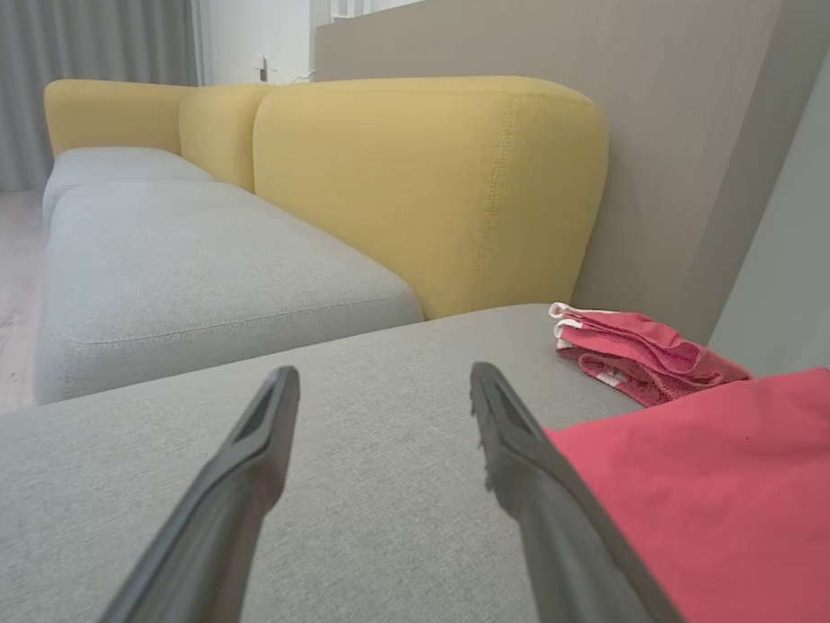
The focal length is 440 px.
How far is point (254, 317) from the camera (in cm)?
61.5
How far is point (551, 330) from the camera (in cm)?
55.1
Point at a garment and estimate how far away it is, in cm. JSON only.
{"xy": [629, 350], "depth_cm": 39.9}
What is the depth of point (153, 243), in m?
0.776
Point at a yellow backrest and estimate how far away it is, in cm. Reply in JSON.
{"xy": [443, 169], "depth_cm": 73.7}
